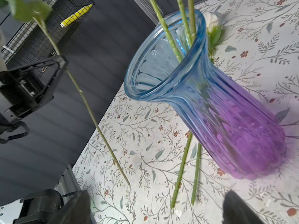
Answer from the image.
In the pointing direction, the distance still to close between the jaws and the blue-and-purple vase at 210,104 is 4 in.
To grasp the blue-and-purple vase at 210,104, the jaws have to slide right.
